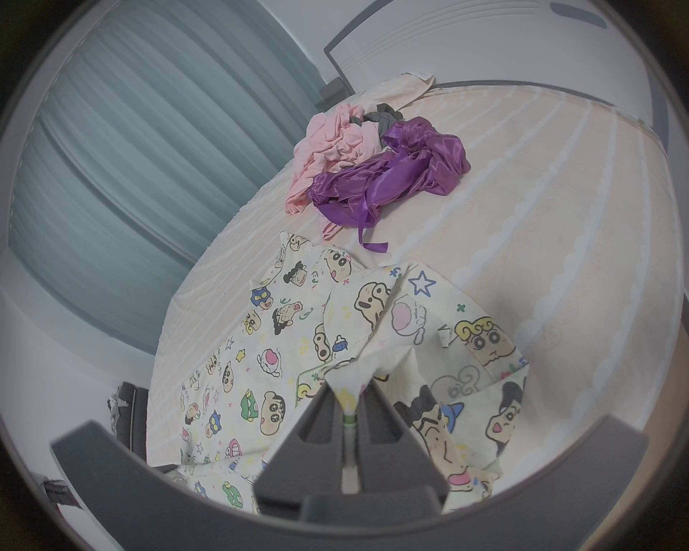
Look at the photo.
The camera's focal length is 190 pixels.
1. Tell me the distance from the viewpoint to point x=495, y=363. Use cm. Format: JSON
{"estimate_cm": 10.7}
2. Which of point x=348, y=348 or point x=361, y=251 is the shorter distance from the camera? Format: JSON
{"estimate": "point x=348, y=348"}
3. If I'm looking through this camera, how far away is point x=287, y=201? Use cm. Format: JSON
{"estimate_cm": 41.3}
